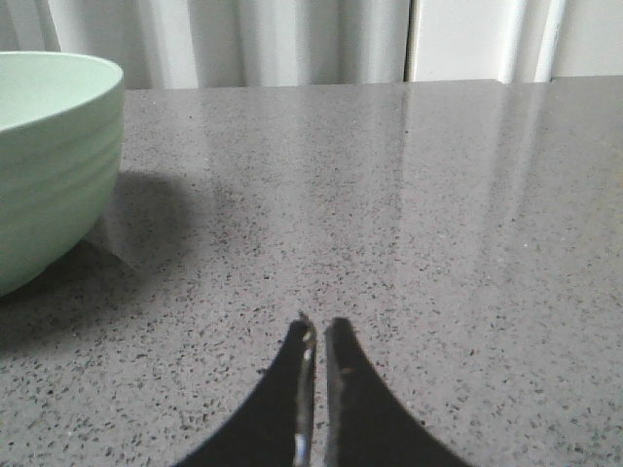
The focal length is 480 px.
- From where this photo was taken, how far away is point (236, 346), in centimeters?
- 21.1 centimeters or so.
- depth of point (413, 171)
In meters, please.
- 0.380 meters or so.
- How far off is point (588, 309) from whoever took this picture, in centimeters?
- Approximately 23.1 centimeters.
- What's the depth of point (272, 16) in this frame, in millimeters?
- Its depth is about 600 millimeters.
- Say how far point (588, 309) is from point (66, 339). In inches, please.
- The distance is about 9.6 inches.
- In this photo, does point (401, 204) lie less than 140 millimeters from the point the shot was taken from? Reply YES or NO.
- NO
